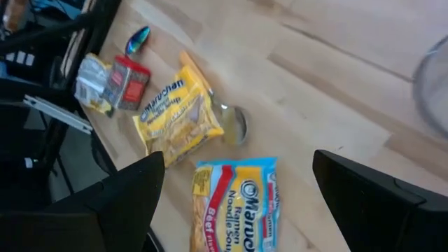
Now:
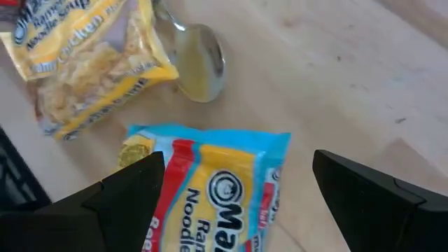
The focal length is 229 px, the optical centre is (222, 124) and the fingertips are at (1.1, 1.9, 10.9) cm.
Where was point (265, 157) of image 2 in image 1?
[265, 168]
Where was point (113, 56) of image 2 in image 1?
[191, 125]
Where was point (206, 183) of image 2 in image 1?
[239, 186]
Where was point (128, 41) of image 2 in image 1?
[199, 117]
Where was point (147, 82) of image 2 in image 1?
[208, 137]
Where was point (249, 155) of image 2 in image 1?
[258, 169]
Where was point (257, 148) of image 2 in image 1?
[261, 164]
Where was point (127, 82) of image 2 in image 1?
[199, 137]
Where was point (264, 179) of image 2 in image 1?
[266, 180]
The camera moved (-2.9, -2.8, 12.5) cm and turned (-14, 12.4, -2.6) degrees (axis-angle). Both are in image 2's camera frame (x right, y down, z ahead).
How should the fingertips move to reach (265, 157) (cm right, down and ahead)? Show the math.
In image 1: (265, 168)
Lens distortion: small
With the camera's turn undone = (265, 168) rotated by (14, -12.4, 2.6) degrees = (214, 112)
Disparity in x = 214 − 265 = -51 px
Pixels from centre = 214 − 222 = -8 px
Depth = (focal length × move right − pixels from centre × move ahead) ÷ disparity = (229 × (-2.9) − (-8) × 12.5) ÷ (-51) = (-664.1 − (-100)) ÷ (-51) = -564.1 ÷ (-51) = 11.1 cm
Right of the camera = (x − centre x) × depth ÷ focal length = (265 − 222) × 11.1 ÷ 229 = 2.1 cm
Down from the camera = (y − centre y) × depth ÷ focal length = (157 − 124) × 11.1 ÷ 229 = 1.6 cm
From the fingertips = (right, down, depth) − fingertips = (2.1, 1.6, 11.1) − (1.1, 1.9, 10.9) = (1.0, -0.3, 0.2) cm
Would the fingertips close on that exact spot? yes
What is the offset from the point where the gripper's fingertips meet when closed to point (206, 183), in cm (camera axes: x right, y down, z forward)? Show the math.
In image 1: (239, 186)
Lens distortion: small
With the camera's turn undone = (239, 186) rotated by (14, -12.4, 2.6) degrees = (188, 128)
Disparity in y = 128 − 183 = -55 px
Pixels from centre = 128 − 124 = 4 px
Depth = (focal length × move down − pixels from centre × move ahead) ÷ disparity = (229 × (-2.8) − 4 × 12.5) ÷ (-55) = (-641.2 − 50) ÷ (-55) = -691.2 ÷ (-55) = 12.6 cm
Right of the camera = (x − centre x) × depth ÷ focal length = (206 − 222) × 12.6 ÷ 229 = -0.9 cm
Down from the camera = (y − centre y) × depth ÷ focal length = (183 − 124) × 12.6 ÷ 229 = 3.2 cm
From the fingertips = (right, down, depth) − fingertips = (-0.9, 3.2, 12.6) − (1.1, 1.9, 10.9) = (-2.0, 1.3, 1.7) cm
Would the fingertips close on that exact spot? no
